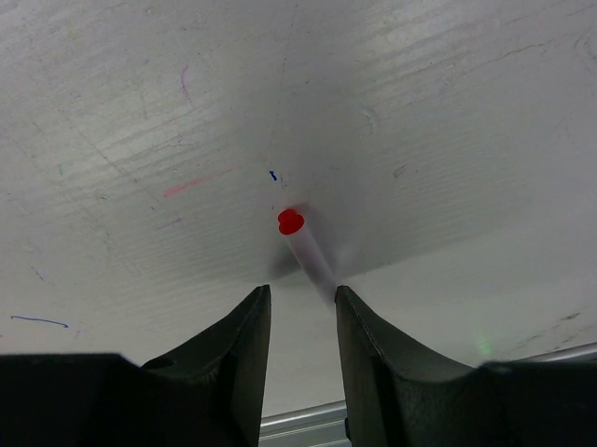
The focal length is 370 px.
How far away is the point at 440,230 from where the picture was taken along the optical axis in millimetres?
144

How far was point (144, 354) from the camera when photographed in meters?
0.188

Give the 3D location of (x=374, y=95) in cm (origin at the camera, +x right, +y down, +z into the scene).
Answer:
(2.1, -4.0, 11.0)

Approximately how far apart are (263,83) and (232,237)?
0.060 m

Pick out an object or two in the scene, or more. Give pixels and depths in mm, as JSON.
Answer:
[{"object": "red cap", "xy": [291, 223], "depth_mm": 132}]

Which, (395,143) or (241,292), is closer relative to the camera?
(395,143)

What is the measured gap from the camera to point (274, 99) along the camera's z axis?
0.110 m

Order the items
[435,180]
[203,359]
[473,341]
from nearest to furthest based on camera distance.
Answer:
[203,359] < [435,180] < [473,341]

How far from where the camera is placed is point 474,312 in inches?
6.89

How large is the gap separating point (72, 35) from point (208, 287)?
3.96 inches

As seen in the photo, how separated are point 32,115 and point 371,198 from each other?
112 mm

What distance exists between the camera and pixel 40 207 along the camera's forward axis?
131mm

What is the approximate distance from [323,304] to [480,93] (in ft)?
0.344

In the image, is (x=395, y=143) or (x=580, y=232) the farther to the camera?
(x=580, y=232)

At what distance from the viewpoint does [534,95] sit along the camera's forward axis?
11.2cm

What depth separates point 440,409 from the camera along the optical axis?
0.143ft

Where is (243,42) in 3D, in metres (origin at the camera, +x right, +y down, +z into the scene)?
(-0.017, -0.052, 0.100)

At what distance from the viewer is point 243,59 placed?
10.3cm
